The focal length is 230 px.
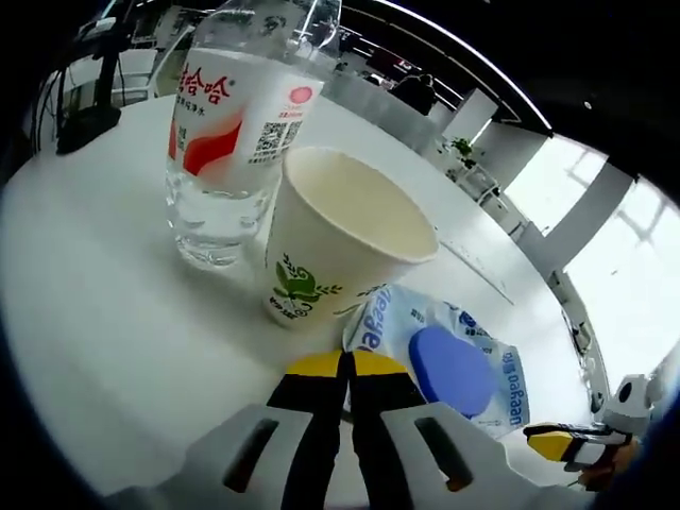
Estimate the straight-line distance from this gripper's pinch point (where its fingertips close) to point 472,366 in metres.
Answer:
0.12

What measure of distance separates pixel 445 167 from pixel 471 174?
384mm

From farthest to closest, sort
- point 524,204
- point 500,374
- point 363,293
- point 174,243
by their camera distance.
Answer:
point 524,204
point 500,374
point 174,243
point 363,293

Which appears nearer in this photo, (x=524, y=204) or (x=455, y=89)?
(x=524, y=204)

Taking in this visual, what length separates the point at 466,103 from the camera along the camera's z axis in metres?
3.68

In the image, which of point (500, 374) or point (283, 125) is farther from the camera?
point (500, 374)

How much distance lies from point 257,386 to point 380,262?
8.5cm

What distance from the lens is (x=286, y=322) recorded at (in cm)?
11.2

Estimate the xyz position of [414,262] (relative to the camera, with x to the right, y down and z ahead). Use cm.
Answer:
(2.3, 0.4, 7.4)

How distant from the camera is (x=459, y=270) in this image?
0.933 feet

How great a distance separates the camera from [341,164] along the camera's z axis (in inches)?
4.12

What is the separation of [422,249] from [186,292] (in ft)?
0.40

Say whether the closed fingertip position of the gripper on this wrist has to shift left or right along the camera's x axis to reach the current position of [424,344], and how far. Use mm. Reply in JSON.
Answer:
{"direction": "right", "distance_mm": 59}

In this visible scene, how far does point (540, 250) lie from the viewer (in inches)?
40.74

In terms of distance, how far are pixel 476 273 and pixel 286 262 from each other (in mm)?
326

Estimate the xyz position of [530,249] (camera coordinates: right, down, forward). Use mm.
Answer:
(1130, -20, 1038)

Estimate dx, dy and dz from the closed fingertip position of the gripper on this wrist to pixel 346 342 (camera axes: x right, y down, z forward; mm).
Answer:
(3, 4, 4)

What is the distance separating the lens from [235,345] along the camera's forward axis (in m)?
0.10

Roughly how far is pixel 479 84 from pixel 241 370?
19.495 ft

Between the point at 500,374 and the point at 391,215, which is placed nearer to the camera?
the point at 391,215

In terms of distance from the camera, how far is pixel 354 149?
1.291 ft

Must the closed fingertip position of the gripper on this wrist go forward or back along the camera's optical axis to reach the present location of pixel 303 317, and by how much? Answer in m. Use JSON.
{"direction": "back", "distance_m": 0.021}

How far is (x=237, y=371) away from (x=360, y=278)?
0.252 ft

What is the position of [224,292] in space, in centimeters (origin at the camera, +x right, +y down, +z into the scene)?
(-6.9, 2.3, 11.2)

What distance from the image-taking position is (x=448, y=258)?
28.7 cm

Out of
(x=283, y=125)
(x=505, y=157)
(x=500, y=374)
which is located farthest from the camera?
(x=505, y=157)

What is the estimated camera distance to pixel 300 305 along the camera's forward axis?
3.77 inches
